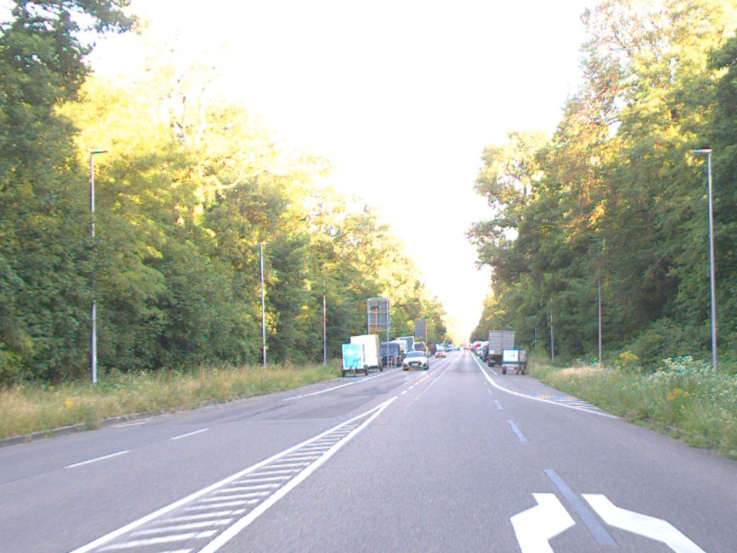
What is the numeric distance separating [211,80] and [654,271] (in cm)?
2799

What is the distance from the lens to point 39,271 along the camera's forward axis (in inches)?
1641

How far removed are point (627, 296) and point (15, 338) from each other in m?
44.3

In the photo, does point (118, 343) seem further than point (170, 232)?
No

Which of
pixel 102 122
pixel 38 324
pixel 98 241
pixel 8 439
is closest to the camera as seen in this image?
pixel 8 439

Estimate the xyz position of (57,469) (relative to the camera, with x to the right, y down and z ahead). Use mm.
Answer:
(-4718, 2819, 19397)

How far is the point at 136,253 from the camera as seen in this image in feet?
168

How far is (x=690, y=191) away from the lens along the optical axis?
61086mm

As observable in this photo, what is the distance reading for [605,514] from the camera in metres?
12.2

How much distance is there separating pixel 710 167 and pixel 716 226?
2.28 m

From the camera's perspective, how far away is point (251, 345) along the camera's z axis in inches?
2934

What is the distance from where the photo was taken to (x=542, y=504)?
1291cm

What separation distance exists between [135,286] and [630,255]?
35144 millimetres

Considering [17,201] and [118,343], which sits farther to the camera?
[118,343]

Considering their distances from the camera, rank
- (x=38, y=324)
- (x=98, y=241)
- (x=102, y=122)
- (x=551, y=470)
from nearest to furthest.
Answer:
1. (x=551, y=470)
2. (x=38, y=324)
3. (x=98, y=241)
4. (x=102, y=122)

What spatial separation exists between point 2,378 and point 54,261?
6204 mm

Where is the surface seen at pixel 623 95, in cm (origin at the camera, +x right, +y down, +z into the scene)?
(1532, -1037, 7437)

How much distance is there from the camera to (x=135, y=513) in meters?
12.8

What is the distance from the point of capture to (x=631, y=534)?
10774 millimetres

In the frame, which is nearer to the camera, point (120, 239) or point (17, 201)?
point (17, 201)

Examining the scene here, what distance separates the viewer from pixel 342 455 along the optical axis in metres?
19.2

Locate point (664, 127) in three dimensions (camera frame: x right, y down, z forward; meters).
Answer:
(17.08, -8.23, 71.35)

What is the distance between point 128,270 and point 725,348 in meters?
26.1
